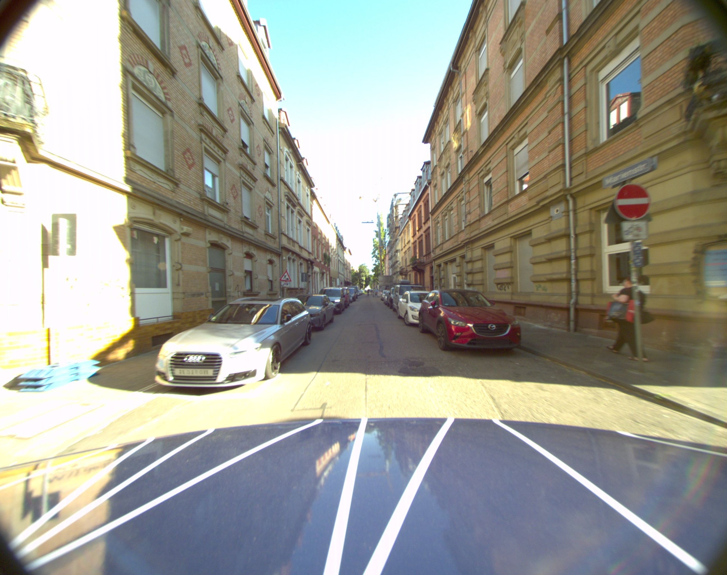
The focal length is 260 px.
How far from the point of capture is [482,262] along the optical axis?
13685mm

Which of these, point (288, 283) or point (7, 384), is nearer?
point (7, 384)

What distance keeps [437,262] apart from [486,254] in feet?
30.5

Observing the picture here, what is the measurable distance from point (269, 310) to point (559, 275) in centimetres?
864

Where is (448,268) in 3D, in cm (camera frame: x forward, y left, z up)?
(2067, -674, 179)

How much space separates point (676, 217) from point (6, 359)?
1241cm

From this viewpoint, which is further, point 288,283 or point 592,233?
point 288,283

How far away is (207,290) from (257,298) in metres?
4.06

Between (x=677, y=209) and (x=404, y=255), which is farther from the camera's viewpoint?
(x=404, y=255)

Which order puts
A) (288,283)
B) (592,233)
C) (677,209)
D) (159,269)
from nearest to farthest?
(677,209)
(592,233)
(159,269)
(288,283)

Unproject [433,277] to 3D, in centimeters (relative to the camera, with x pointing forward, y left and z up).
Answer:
(2511, -674, 122)

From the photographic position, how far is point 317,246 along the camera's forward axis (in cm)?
2949

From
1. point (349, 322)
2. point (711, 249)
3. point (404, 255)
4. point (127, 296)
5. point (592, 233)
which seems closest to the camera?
point (711, 249)

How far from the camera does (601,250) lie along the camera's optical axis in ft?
23.0

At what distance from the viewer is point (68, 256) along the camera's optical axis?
4.38 metres

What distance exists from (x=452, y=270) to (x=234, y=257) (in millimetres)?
15103

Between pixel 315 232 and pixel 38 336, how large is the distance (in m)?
25.0

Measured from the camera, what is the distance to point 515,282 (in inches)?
426

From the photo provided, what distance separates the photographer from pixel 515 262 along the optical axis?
10777mm

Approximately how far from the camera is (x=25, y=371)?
4.30 m

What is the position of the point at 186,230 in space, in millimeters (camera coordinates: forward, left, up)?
(8202, 5718, 1916)

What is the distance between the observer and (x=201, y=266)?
8.89 m

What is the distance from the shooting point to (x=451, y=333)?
5787mm
